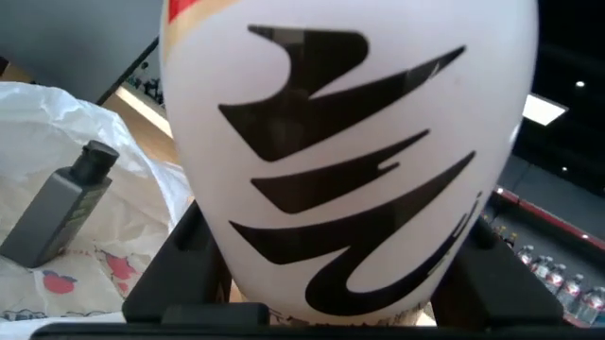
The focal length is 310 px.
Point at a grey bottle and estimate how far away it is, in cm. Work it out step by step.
Pixel: (61, 202)
Edges: (40, 190), (84, 221)
Size in pixels = sqrt((84 - 40)^2 + (221 - 190)^2) = 54 px
Real size ≈ 5.6 cm
Distance from the camera = focal length * real size / size in pixels = 310 * 5.6 / 54 = 32.1 cm
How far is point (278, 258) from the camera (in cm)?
6.7
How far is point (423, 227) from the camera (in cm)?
6.2
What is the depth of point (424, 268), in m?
0.070
